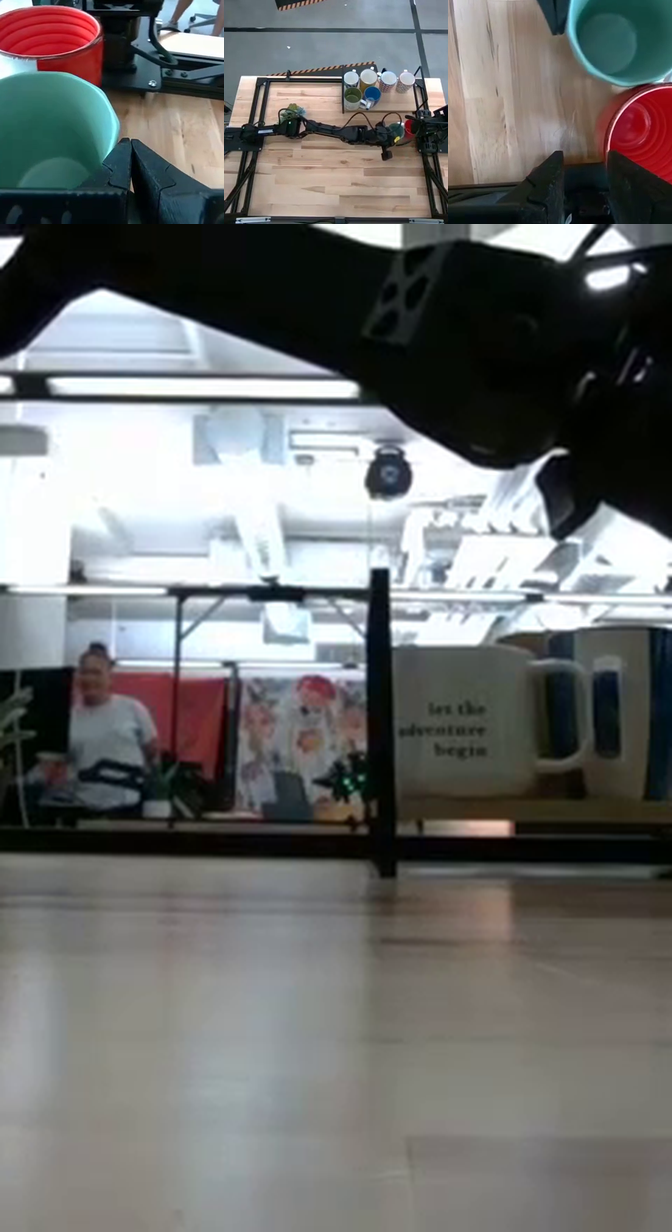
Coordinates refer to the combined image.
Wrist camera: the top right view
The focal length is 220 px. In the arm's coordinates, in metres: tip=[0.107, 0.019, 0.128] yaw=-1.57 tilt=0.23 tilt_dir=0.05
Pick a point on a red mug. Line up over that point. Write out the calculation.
Red mug: pixel (664, 136)
Spot straight below the gripper: (577, 123)
Error right in the picture ≈ 0.089 m
Error up in the picture ≈ -0.009 m
Picture right, in the arm's axes = (cos(yaw), sin(yaw)) = (cos(-1.57), sin(-1.57)) = (0.001, -1.000)
Picture up, in the arm's axes = (-sin(yaw), cos(yaw)) = (1.000, 0.001)
Move = error right * picture right + error up * picture up = 0.089 * (0.001, -1.000) + (-0.009) * (1.000, 0.001) = (-0.009, -0.089) m
New position = tip + move = (0.107, 0.019) + (-0.009, -0.089) = (0.098, -0.070) m
Length of the move = sqrt((-0.009)^2 + (-0.089)^2) = 0.089 m
Lined up to begin with (within 0.02 m)? 0.089 >= 0.02, so no
